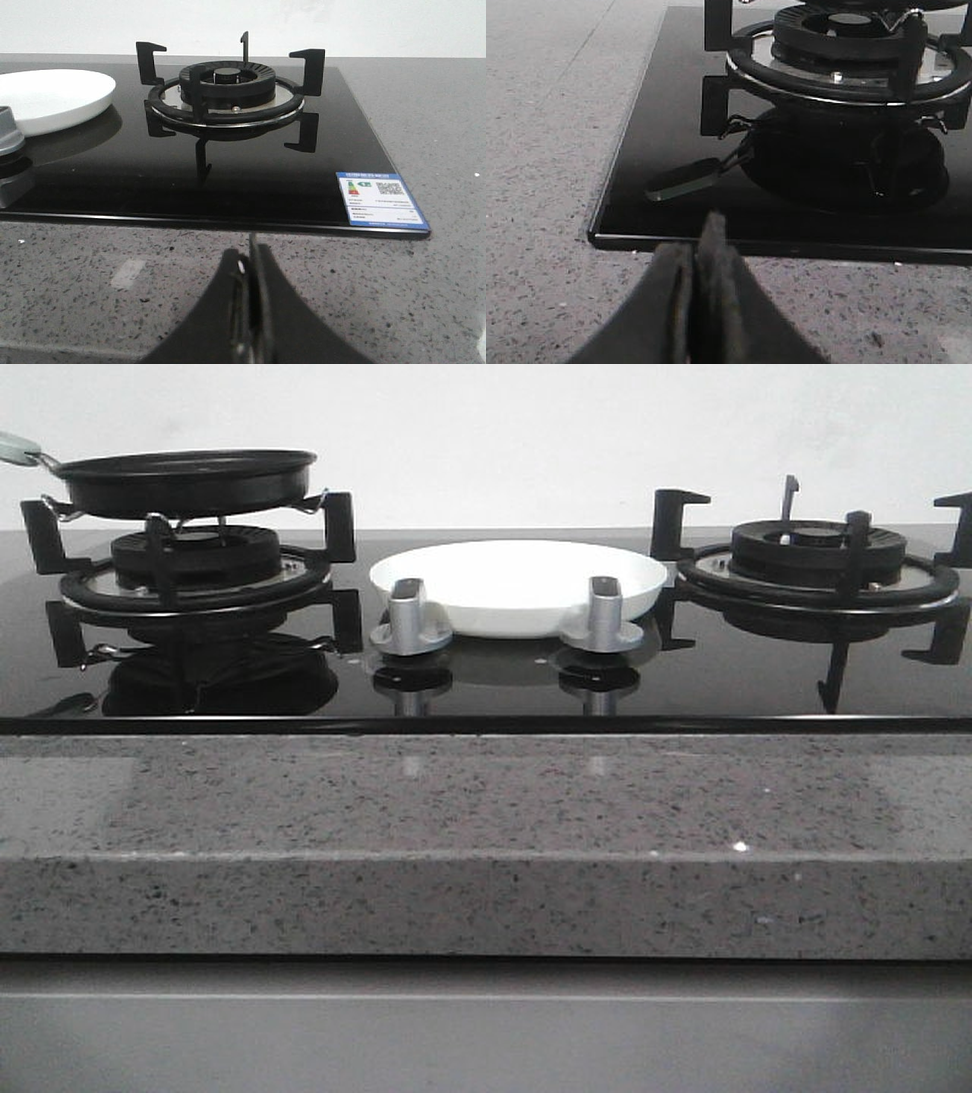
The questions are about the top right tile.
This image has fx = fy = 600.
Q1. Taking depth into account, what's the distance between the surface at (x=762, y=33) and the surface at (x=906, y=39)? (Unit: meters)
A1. 0.153 m

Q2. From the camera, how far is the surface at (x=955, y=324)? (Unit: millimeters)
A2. 221 mm

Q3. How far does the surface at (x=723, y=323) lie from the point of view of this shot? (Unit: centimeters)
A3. 9.2 cm

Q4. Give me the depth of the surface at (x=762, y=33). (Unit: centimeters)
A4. 48.1 cm

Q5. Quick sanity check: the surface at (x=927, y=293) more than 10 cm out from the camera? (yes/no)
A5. Yes

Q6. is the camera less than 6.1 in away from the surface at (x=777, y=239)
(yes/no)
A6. No

